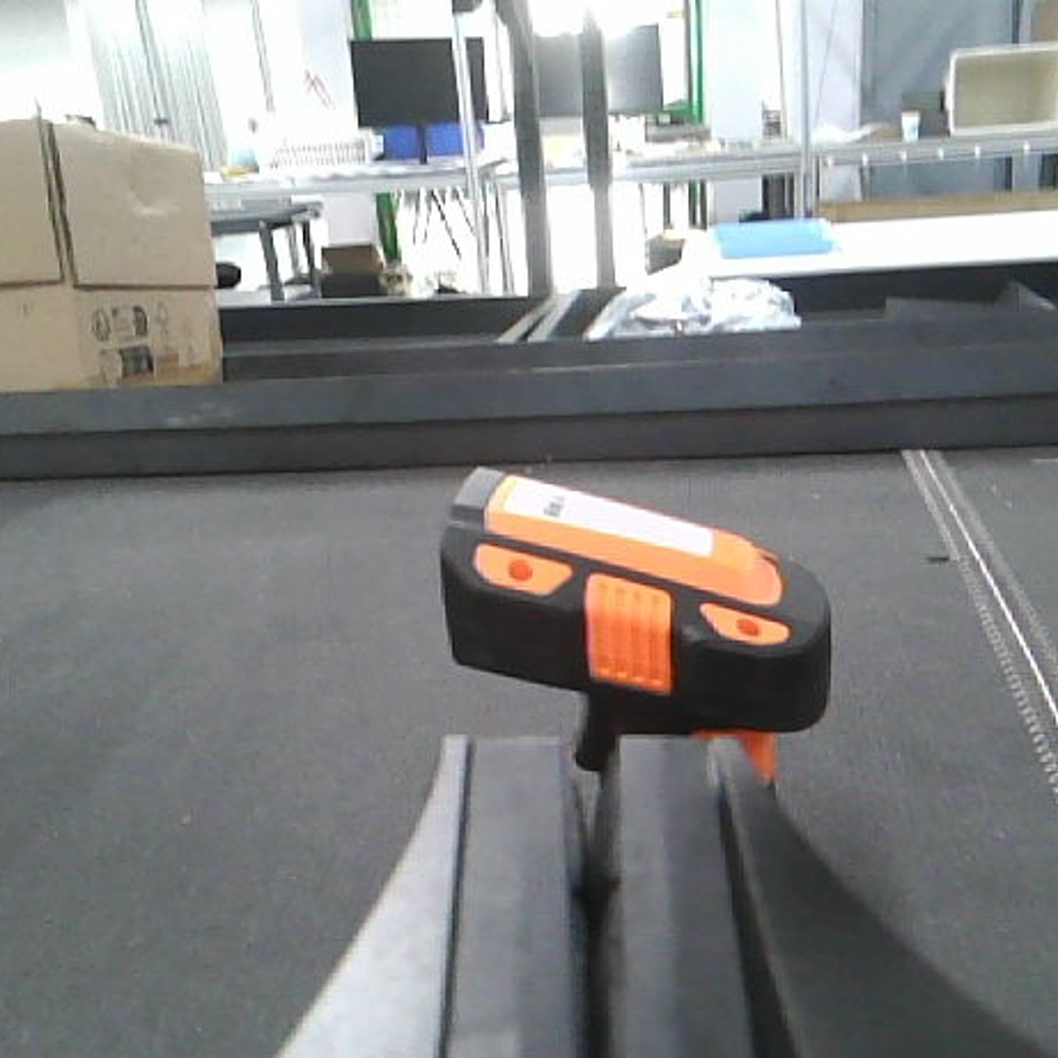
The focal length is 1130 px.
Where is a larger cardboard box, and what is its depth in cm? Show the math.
Pixel: (35, 253)
Opposite edges: (26, 120), (38, 388)
Size in the image = √((38 - 26)² + (388 - 120)²) = 268 px
Actual size ≈ 21.9 cm
Depth = focal length × actual size / size in the image = 1130 × 21.9 / 268 = 92.3 cm
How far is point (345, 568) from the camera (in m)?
0.743
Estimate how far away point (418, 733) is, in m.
0.539
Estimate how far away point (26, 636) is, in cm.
67.9
